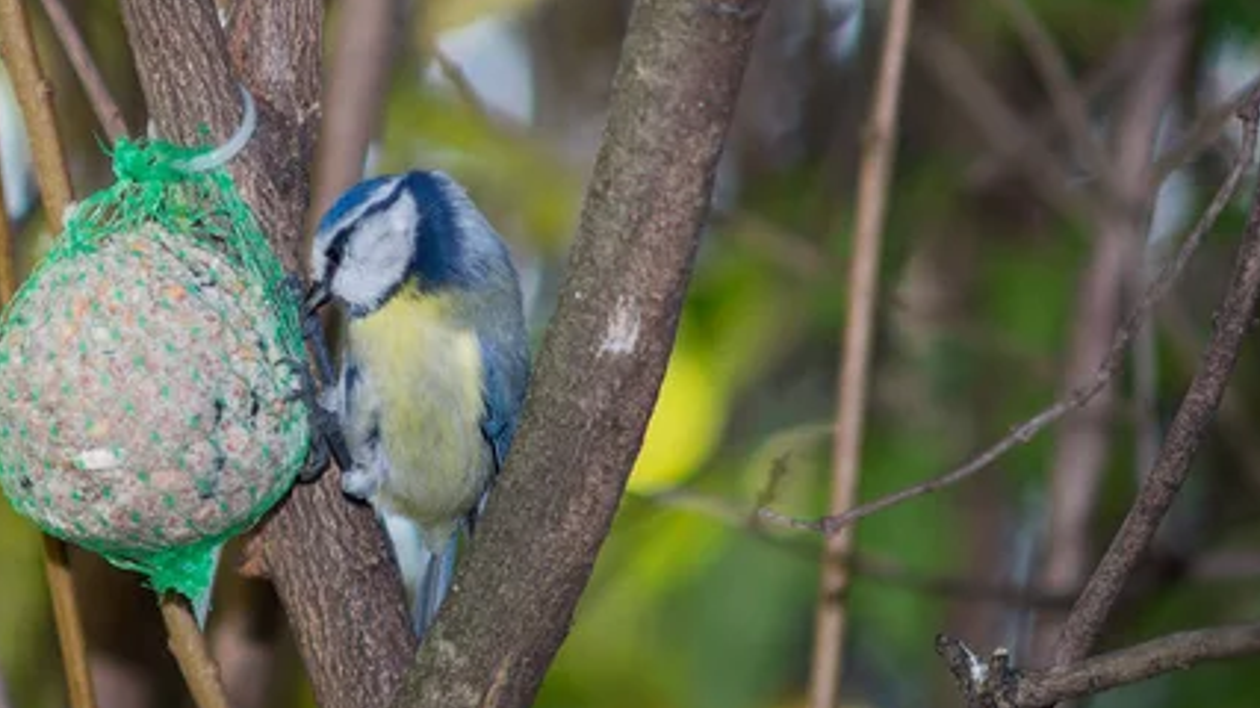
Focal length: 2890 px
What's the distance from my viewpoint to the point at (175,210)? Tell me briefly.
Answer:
51.8 cm or so.
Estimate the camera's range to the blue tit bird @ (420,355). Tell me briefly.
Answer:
The blue tit bird @ (420,355) sits about 59.9 cm away.
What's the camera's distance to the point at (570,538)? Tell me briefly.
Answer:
Estimated at 45.7 cm.
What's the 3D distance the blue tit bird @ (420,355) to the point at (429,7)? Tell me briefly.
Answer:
About 23.6 cm.
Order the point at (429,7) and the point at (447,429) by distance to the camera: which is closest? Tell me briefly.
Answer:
The point at (447,429) sits closer.
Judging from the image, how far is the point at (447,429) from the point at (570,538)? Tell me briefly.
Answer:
That's roughly 14.3 cm.
